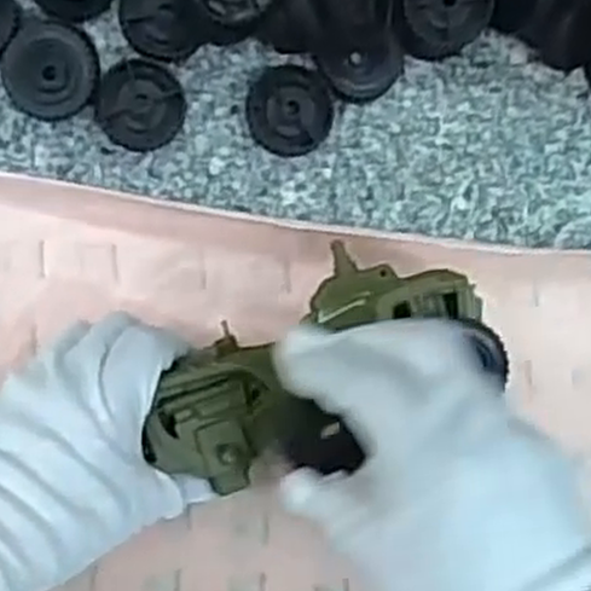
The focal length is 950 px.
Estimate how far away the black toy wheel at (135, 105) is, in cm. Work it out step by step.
Edges: (140, 58), (140, 152)
Real size ≈ 4.7 cm
Apparent size = 152 - 58 = 94 px
Depth = focal length * real size / apparent size = 950 * 4.7 / 94 = 47.5 cm
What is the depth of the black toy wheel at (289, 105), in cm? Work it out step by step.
Edges: (289, 64), (289, 158)
Real size ≈ 4.8 cm
Apparent size = 158 - 64 = 94 px
Depth = focal length * real size / apparent size = 950 * 4.8 / 94 = 48.5 cm
